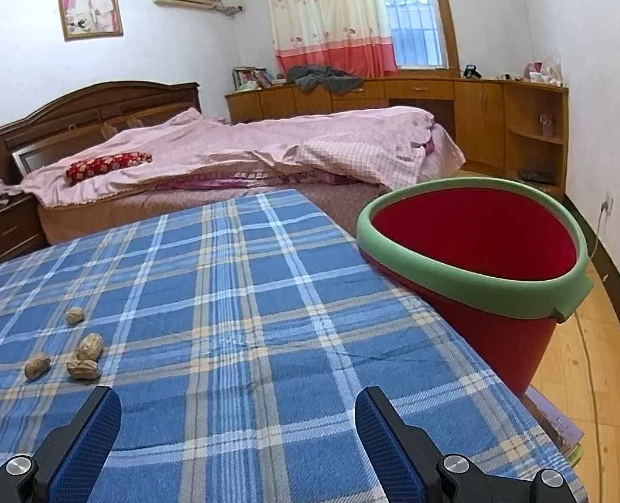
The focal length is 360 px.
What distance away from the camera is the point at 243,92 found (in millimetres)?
3514

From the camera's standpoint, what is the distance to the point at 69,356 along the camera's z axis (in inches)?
8.95

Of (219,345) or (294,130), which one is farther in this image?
(294,130)

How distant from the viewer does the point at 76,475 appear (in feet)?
0.198

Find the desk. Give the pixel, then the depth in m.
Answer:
(249,303), 0.276 m

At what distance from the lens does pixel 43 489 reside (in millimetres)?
48

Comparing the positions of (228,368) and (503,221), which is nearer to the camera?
(228,368)

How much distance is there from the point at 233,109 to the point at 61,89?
6.493 ft

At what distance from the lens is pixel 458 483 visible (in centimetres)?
6.4

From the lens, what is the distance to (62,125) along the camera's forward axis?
1.910 meters

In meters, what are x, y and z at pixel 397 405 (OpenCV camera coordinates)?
(0.048, 0.077, 0.172)

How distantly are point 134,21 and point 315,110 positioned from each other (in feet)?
6.012

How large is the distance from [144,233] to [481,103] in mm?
2881

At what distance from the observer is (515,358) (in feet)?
0.892

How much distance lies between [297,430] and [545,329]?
0.799 feet

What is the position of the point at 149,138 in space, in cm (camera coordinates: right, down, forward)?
(-103.3, -78.5, 217.6)

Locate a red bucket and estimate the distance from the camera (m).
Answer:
(472, 240), 0.444 m

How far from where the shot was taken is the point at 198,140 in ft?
6.684

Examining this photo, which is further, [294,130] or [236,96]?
[236,96]
